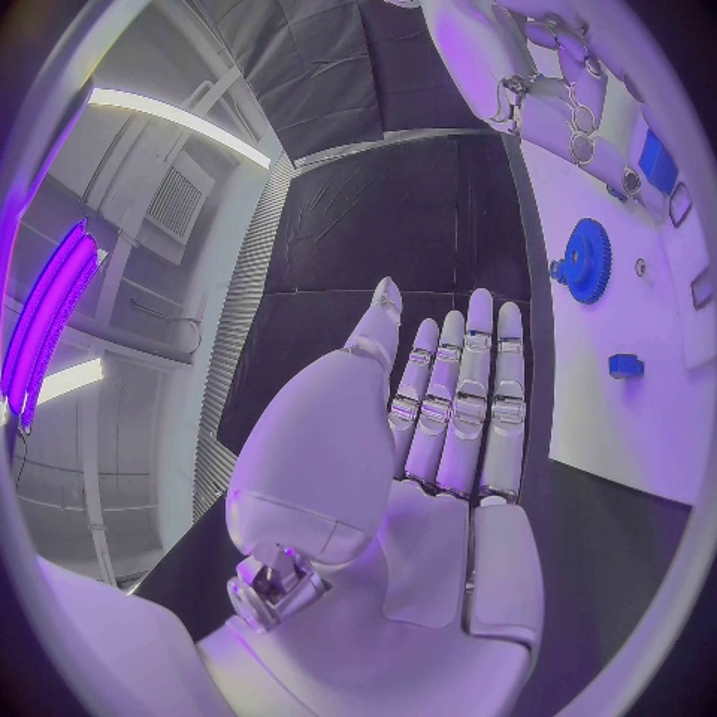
- What's the depth to the spot at pixel (295,205) (cm)? No need to be exact. Format: JSON
- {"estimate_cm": 104}
- What's the 3D distance the spot at pixel (248,220) to the spot at pixel (295,205) (cm)? No need to be exact. Format: JSON
- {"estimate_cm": 55}
- For the log: distance between the spot at pixel (299,277) and the spot at pixel (362,224) (cm)? No need to be exact. Format: JSON
- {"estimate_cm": 36}
- So is the spot at pixel (299,277) further from the camera than 200 centimeters, would you say? Format: JSON
- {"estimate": false}
- I'm trying to figure out how much farther back the spot at pixel (298,175) is than the spot at pixel (292,339). Any idea (cm)? No need to be exact. Format: JSON
- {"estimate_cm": 24}
- Is the spot at pixel (351,281) further back in the scene than the spot at pixel (248,220)? Format: JSON
- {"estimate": false}
- How far does the spot at pixel (362,224) lie from the point of view of this shot (cm)? No need to be exact. Format: JSON
- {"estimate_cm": 82}
